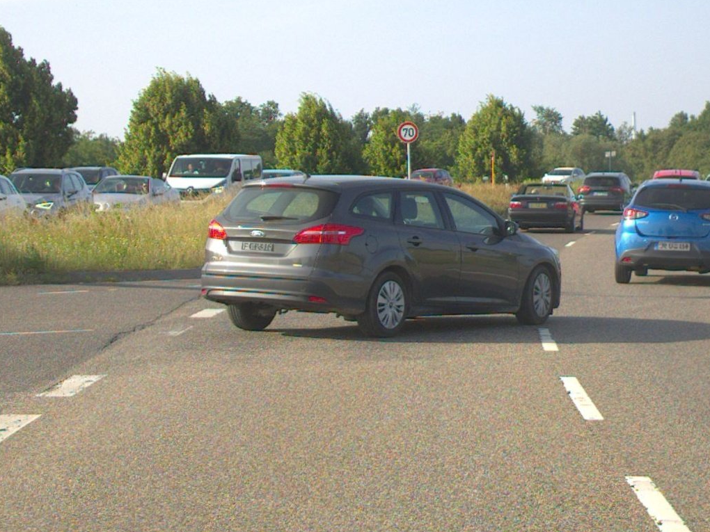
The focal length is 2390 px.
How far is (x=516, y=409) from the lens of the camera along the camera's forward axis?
1558 cm

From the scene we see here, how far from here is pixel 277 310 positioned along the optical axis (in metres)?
22.2

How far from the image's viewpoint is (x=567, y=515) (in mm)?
10791

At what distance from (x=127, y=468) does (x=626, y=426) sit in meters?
3.55

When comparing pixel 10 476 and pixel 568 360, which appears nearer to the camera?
pixel 10 476

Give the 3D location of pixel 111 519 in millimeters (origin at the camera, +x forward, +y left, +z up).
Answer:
(10606, 1082, -1114)

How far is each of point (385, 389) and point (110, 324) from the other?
7377mm

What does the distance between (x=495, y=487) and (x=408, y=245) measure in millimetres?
10523

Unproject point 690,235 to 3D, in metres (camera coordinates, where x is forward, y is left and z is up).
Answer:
(32.42, -4.57, 0.41)

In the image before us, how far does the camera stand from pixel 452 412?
50.5 ft

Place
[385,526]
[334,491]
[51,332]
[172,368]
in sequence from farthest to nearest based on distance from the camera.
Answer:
1. [51,332]
2. [172,368]
3. [334,491]
4. [385,526]

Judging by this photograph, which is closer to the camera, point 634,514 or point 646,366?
point 634,514

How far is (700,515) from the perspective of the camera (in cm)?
1074

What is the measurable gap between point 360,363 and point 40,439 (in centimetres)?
592

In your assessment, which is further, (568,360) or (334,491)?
(568,360)

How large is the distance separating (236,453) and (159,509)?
2.26 metres

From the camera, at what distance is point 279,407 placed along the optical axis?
51.1 ft

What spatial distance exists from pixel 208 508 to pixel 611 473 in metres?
2.42

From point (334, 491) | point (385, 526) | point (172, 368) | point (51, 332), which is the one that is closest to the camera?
point (385, 526)

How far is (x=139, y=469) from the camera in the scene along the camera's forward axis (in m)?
12.4

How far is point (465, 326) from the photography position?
78.7ft

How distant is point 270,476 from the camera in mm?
12108

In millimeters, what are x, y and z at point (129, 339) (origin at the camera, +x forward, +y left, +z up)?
(21840, 2065, -668)
